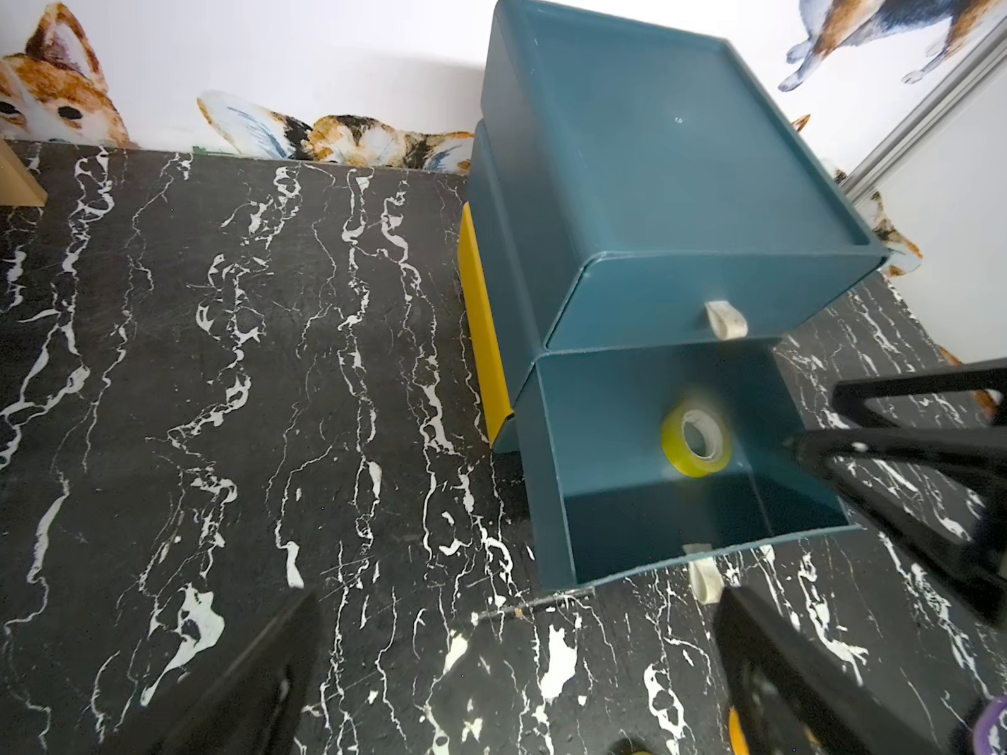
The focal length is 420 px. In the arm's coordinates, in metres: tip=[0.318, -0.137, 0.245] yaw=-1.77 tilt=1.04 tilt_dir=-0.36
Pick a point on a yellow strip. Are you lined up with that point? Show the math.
Yellow strip: pixel (494, 396)
Where the gripper would land if it went straight down: (431, 637)
Gap right in the picture ≈ 0.030 m
Gap up in the picture ≈ 0.155 m
Picture right, in the arm's axes = (cos(yaw), sin(yaw)) = (cos(-1.77), sin(-1.77)) = (-0.198, -0.980)
Picture up, in the arm's axes = (-sin(yaw), cos(yaw)) = (0.980, -0.198)
Move = gap right × picture right + gap up × picture up = 0.030 × (-0.198, -0.980) + 0.155 × (0.980, -0.198) = (0.146, -0.060) m
Target = tip + move = (0.318, -0.137) + (0.146, -0.060) = (0.464, -0.197) m
Length of the move = √(0.146² + (-0.060)²) = 0.158 m
Lined up (within 0.02 m)? 0.158 ≥ 0.02, so no
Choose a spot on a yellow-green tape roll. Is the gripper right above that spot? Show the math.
Yellow-green tape roll: pixel (692, 414)
Where the gripper would land if it went straight down: (431, 637)
Gap right in the picture ≈ 0.171 m
Gap up in the picture ≈ 0.132 m
Picture right, in the arm's axes = (cos(yaw), sin(yaw)) = (cos(-1.77), sin(-1.77)) = (-0.198, -0.980)
Picture up, in the arm's axes = (-sin(yaw), cos(yaw)) = (0.980, -0.198)
Move = gap right × picture right + gap up × picture up = 0.171 × (-0.198, -0.980) + 0.132 × (0.980, -0.198) = (0.096, -0.194) m
Target = tip + move = (0.318, -0.137) + (0.096, -0.194) = (0.414, -0.331) m
Length of the move = √(0.096² + (-0.194)²) = 0.216 m
Lined up (within 0.02 m)? 0.216 ≥ 0.02, so no
